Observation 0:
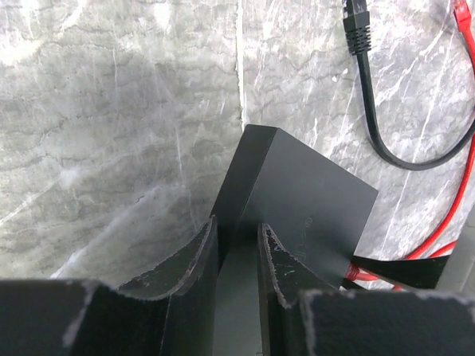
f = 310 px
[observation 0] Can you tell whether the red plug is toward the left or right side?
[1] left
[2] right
[2]
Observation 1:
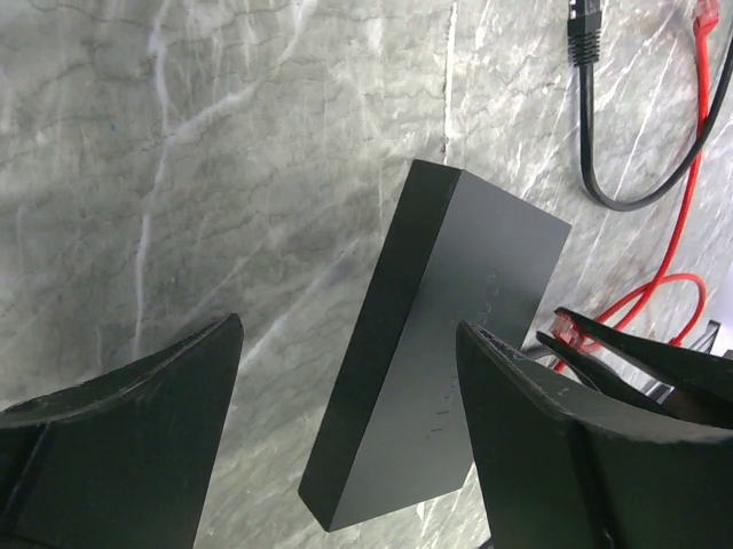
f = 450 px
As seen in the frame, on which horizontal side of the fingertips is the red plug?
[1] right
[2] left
[1]
